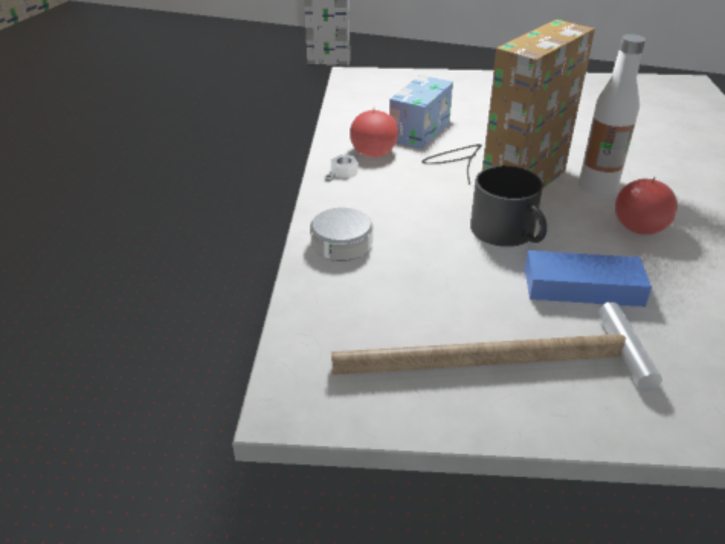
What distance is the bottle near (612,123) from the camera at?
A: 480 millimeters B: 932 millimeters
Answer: B: 932 millimeters
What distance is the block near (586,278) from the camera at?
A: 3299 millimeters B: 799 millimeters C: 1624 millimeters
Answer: B: 799 millimeters
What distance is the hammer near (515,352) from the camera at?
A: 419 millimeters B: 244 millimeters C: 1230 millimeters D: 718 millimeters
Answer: D: 718 millimeters
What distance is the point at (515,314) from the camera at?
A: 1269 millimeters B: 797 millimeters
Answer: B: 797 millimeters
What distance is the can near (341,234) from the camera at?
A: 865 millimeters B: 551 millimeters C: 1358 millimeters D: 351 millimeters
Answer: A: 865 millimeters
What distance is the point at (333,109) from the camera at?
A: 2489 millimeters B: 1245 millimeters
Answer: B: 1245 millimeters
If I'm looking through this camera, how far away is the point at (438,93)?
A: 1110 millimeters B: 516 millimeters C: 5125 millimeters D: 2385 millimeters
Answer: A: 1110 millimeters
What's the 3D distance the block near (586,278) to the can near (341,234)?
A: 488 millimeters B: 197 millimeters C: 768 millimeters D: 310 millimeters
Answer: D: 310 millimeters
